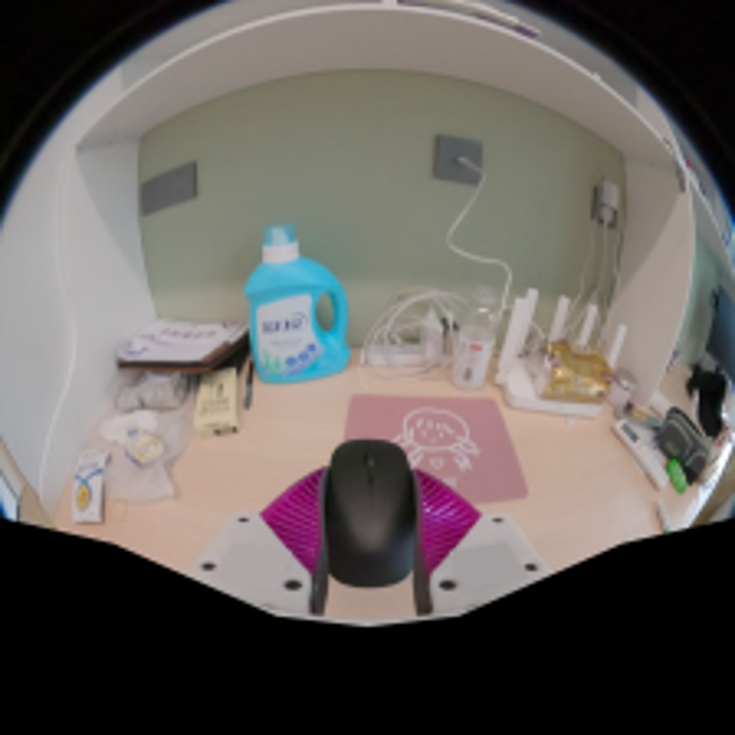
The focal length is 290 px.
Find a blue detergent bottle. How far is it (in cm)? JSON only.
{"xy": [283, 293], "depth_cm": 42.7}
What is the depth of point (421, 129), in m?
0.371
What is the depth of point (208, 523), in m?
0.278
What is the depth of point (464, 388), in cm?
50.2
